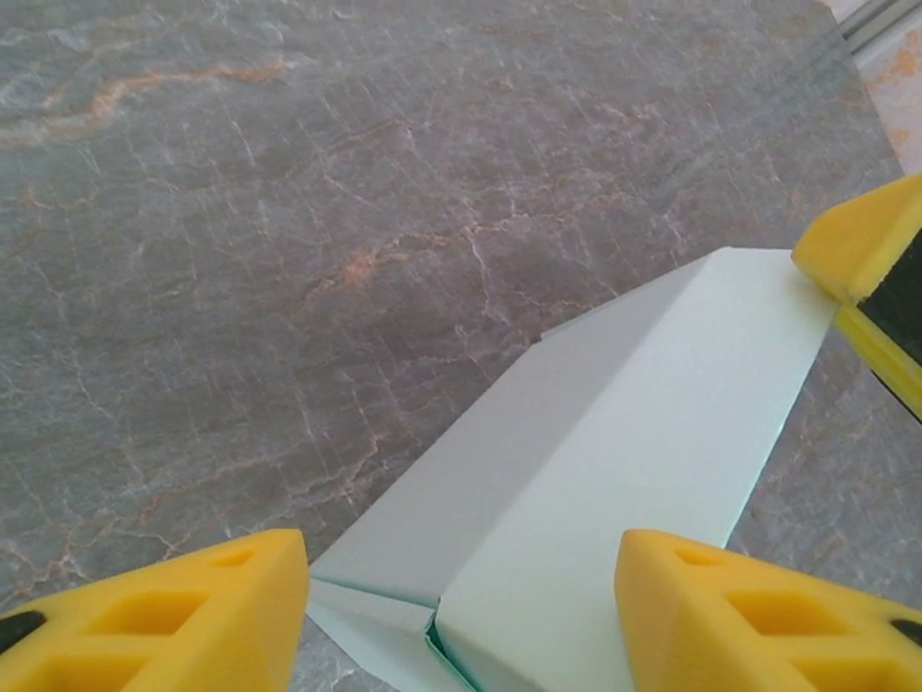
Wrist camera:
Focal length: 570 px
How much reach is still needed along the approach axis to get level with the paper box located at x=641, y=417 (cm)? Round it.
The paper box located at x=641, y=417 lies ahead of the gripper tips, along the gripper axis, by 4 cm.

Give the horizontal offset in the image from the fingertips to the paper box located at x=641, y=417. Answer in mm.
The TCP must translate sideways to align with the paper box located at x=641, y=417, by 40 mm right.

